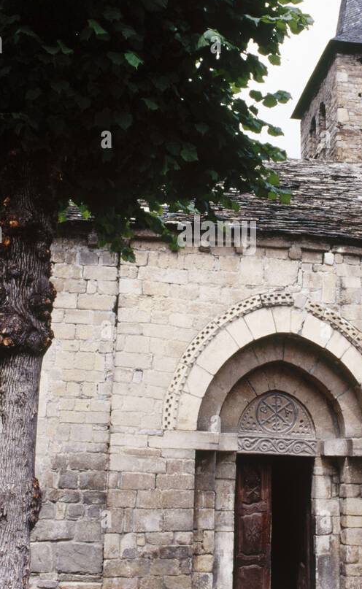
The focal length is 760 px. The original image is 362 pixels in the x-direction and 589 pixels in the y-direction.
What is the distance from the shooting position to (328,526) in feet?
31.4

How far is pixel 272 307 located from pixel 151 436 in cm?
220

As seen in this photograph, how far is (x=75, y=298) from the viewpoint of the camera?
9.29m

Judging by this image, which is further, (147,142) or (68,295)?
(68,295)

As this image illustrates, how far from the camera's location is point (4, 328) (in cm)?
496

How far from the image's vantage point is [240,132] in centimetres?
579

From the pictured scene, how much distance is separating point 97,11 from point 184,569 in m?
6.26

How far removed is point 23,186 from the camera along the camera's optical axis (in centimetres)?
532

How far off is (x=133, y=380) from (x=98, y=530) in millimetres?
1723

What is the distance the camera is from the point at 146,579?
8.58 m

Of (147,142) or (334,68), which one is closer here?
(147,142)

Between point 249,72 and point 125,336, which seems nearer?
point 249,72

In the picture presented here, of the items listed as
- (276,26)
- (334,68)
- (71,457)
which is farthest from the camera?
(334,68)

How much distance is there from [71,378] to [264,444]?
2.62 meters

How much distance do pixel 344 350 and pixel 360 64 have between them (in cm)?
1452

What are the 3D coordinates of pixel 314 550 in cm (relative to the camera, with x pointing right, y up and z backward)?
(168, -322, -955)

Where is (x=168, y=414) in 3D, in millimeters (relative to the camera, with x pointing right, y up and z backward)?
(-148, -1418, -9031)

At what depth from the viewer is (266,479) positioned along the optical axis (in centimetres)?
984

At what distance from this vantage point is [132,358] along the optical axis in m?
9.08

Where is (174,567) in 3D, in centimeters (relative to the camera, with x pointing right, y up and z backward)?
(-7, -308, -866)

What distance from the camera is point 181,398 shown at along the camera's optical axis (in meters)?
9.09

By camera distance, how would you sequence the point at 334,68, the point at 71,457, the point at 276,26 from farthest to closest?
the point at 334,68
the point at 71,457
the point at 276,26

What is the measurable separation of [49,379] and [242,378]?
96.8 inches
